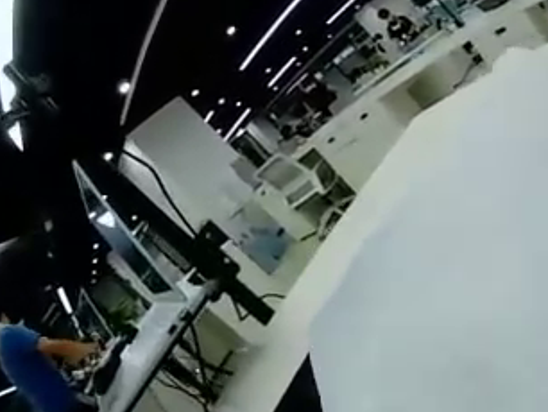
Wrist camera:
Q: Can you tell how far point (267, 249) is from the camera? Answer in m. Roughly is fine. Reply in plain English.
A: Point (267, 249) lies at roughly 3.96 meters from the camera.
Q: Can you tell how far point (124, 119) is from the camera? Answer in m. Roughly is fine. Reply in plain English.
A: Point (124, 119) lies at roughly 4.52 meters from the camera.
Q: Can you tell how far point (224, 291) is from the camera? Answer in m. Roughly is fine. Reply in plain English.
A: Point (224, 291) lies at roughly 0.65 meters from the camera.
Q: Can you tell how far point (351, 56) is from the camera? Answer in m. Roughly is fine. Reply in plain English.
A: Point (351, 56) lies at roughly 5.29 meters from the camera.
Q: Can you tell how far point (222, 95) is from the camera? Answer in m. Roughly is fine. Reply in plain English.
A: Point (222, 95) lies at roughly 5.42 meters from the camera.
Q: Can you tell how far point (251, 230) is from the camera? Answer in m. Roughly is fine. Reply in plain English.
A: Point (251, 230) lies at roughly 4.26 meters from the camera.
